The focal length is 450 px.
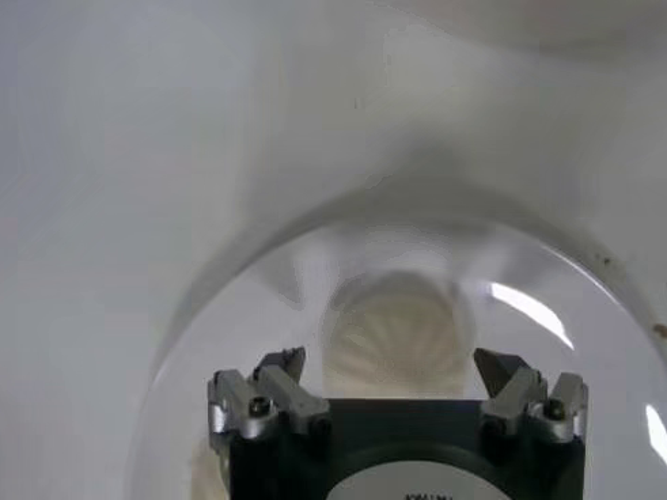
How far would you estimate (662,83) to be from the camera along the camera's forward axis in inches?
10.56

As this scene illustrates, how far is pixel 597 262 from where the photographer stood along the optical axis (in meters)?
0.267

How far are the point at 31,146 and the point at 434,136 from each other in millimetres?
240

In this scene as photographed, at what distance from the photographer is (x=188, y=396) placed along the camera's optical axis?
254 millimetres

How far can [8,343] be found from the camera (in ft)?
0.913

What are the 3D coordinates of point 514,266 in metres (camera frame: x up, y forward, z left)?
(-0.010, 0.249, -0.103)

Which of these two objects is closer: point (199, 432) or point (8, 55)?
point (199, 432)

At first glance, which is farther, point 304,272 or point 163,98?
point 163,98

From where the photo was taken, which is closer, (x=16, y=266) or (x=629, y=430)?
(x=629, y=430)

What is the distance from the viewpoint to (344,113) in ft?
0.902

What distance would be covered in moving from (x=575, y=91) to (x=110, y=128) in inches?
11.21

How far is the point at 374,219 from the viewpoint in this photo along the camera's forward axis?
0.803 ft

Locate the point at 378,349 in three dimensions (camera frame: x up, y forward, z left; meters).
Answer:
(-0.058, 0.259, -0.026)

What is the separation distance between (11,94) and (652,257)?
40.3 cm

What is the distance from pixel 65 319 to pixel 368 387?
18.3cm

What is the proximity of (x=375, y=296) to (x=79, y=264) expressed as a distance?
176 millimetres

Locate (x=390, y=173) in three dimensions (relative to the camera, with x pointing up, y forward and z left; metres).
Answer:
(0.047, 0.273, -0.035)

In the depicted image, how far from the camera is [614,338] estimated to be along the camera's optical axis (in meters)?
0.246

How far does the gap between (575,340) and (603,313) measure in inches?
0.91

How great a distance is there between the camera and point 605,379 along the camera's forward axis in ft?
0.832

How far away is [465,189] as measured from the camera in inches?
10.68
